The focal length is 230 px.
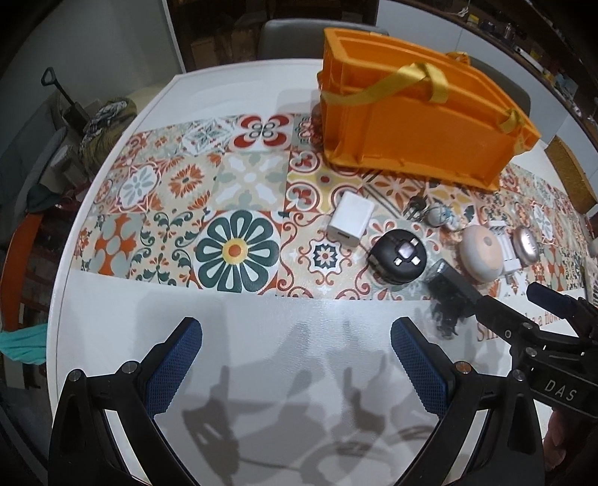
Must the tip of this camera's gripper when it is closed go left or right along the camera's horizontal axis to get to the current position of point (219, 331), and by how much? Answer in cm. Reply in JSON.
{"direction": "left", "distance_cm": 7.3}

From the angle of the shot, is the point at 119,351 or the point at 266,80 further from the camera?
the point at 266,80

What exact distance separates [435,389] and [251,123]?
0.386m

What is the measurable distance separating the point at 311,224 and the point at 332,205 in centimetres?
3.6

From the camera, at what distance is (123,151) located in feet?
1.050

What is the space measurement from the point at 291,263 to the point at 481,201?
12.03 inches

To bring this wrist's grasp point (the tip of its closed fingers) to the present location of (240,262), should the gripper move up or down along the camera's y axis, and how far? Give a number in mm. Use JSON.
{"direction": "up", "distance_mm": 27}

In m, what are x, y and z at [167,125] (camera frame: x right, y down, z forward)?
(-0.246, -0.246, 0.338)

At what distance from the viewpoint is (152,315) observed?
207 mm

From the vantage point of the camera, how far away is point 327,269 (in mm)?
225

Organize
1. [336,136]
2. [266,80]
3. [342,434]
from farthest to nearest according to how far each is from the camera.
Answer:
1. [266,80]
2. [336,136]
3. [342,434]

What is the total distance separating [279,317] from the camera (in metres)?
0.208

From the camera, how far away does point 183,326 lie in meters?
0.096

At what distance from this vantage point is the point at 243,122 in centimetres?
32.2

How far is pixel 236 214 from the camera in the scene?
0.825 ft

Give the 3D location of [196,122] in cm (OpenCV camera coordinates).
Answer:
(-17.8, -23.4, 33.3)

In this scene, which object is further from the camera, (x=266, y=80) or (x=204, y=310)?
(x=266, y=80)

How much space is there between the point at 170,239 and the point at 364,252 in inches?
8.59

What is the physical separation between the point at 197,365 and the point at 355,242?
19.8cm

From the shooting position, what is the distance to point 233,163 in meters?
0.284

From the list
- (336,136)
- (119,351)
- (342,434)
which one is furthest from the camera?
(336,136)

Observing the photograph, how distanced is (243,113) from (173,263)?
27.6 centimetres

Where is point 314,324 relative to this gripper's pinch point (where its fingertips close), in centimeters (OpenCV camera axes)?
(1.7, 3.0, 7.4)

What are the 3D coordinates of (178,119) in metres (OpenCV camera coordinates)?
(-0.227, -0.261, 0.344)

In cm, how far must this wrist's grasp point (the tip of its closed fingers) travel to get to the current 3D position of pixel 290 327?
8.1

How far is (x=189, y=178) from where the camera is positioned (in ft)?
0.909

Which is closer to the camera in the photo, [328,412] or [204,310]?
[328,412]
